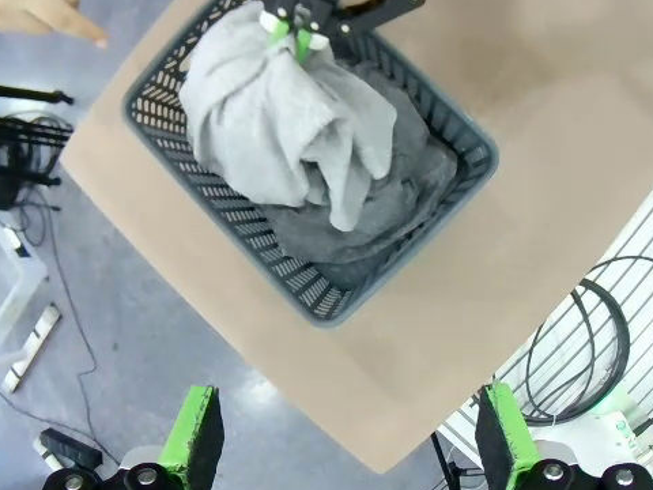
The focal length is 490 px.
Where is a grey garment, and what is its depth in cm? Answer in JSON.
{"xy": [297, 135], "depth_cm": 29.3}
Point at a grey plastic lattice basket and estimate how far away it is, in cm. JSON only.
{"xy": [151, 105], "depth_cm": 48.1}
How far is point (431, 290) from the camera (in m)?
0.53
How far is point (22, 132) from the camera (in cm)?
119.4
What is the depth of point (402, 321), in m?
0.54
